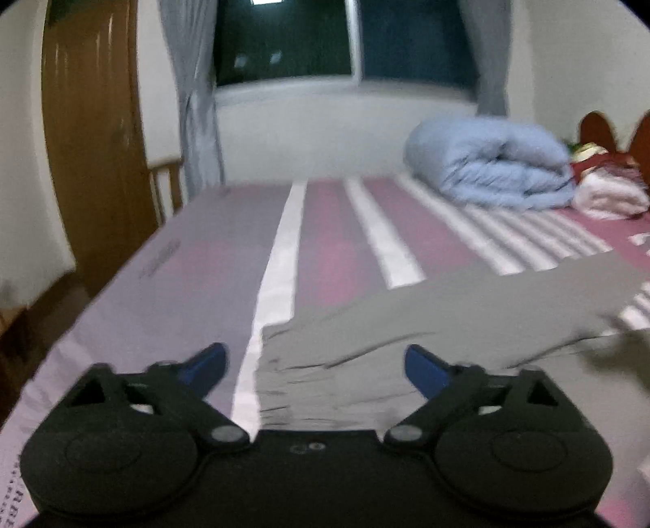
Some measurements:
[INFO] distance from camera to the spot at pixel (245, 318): 39.8 centimeters
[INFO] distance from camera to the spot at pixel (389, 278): 46.0 centimeters
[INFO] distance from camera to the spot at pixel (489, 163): 75.9 centimeters
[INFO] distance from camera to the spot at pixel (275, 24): 125.4 centimeters
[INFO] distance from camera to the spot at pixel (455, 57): 135.7 centimeters
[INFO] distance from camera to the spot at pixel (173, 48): 110.2 centimeters
